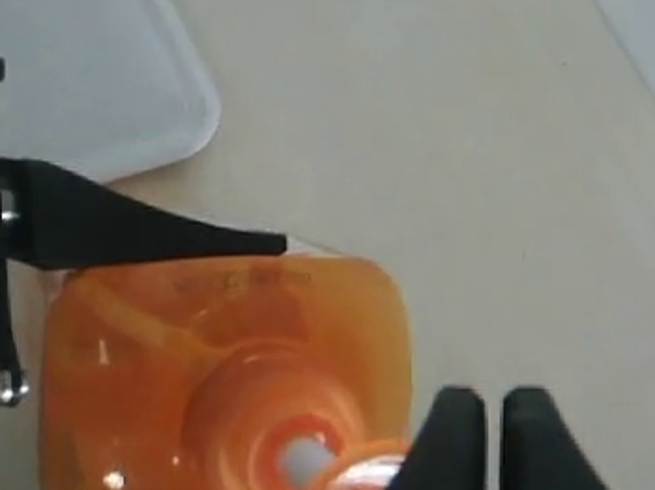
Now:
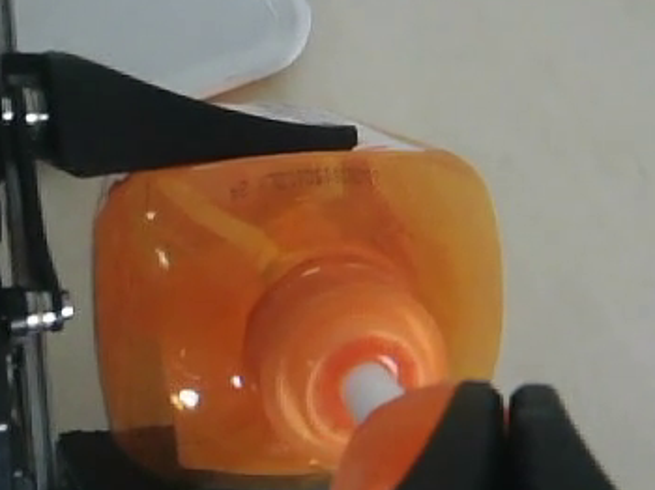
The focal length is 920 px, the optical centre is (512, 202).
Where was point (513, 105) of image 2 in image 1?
[406, 200]
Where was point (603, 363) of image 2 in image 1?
hidden
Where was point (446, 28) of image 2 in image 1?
[346, 128]
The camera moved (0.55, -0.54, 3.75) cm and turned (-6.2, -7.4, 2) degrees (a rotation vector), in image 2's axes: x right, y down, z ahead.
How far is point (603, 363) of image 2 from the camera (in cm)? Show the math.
Same point in image 1: hidden, so can't triangulate
Depth ≈ 39.9 cm
